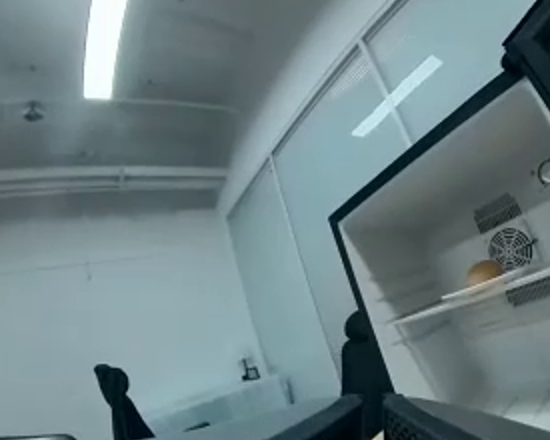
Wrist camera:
<question>Identify whichever of the spot at x=265, y=153 and the spot at x=459, y=271 lies farther from the camera.</question>
<answer>The spot at x=265, y=153</answer>
<question>Quick one: depth of the spot at x=429, y=303?</question>
<answer>Around 51cm</answer>
<question>is the spot at x=445, y=233 closer than 70cm to the camera
Yes or no?</question>
<answer>Yes</answer>
<question>What's the distance from my viewpoint to the spot at x=185, y=127?</question>
<answer>Around 318cm</answer>
